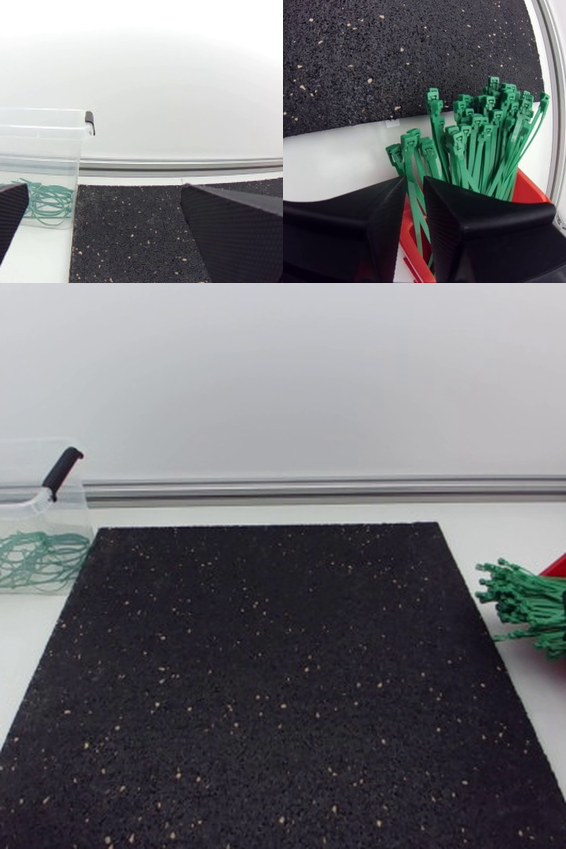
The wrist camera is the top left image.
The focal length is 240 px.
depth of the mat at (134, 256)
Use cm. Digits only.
31.1

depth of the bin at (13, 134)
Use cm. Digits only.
29.0

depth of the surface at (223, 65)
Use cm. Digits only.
64.5

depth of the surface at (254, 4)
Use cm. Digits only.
61.8

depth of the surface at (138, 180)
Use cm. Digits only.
60.5

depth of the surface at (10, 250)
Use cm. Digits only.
28.5

